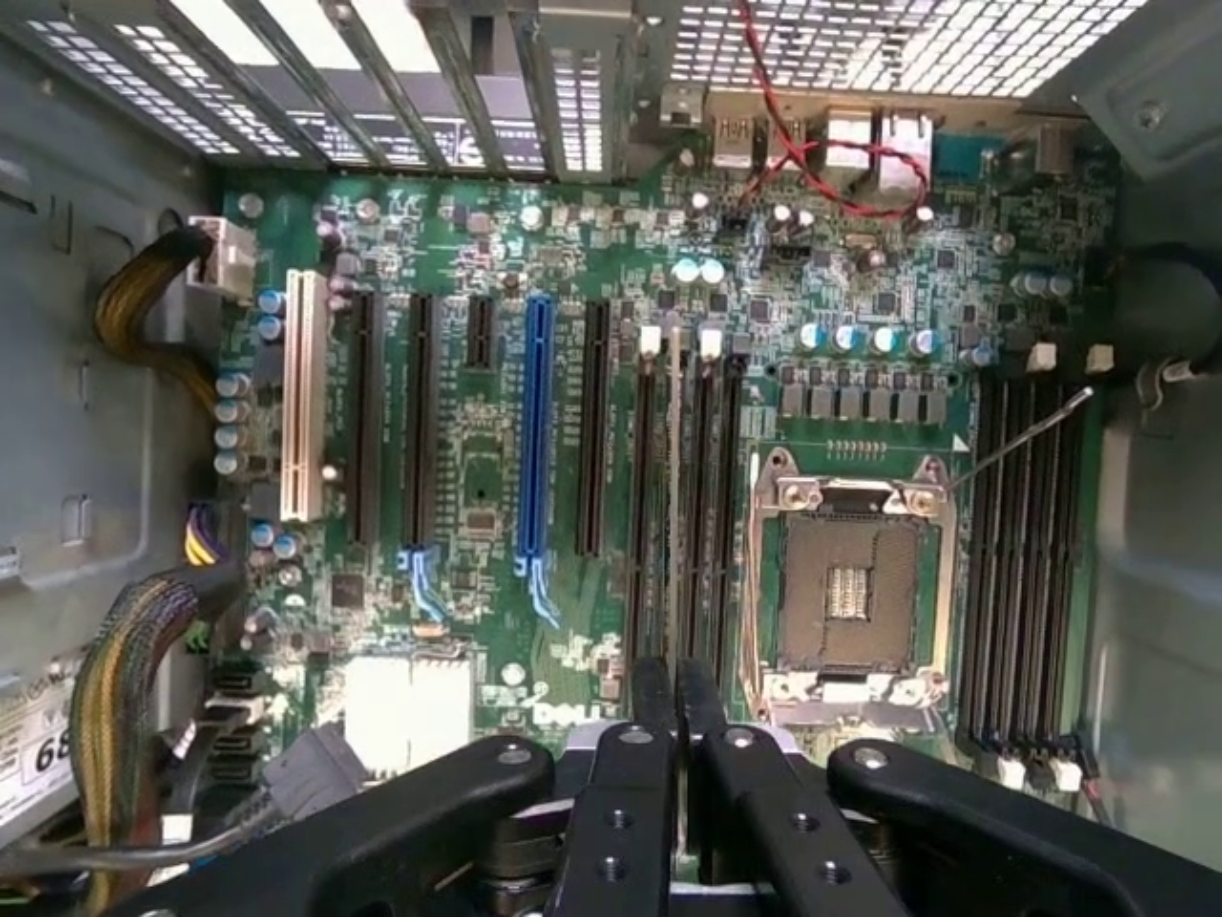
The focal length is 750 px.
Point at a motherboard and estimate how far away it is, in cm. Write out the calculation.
Location: (554, 434)
Edge pixels: (217, 470), (981, 442)
Size in the image = √((981 − 217)² + (470 − 442)²) = 765 px
Physical size ≈ 27.1 cm
Depth = focal length × physical size ÷ size in the image = 750 × 27.1 ÷ 765 = 26.6 cm
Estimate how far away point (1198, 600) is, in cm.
23.6
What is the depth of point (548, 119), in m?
0.211
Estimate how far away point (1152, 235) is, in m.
0.253
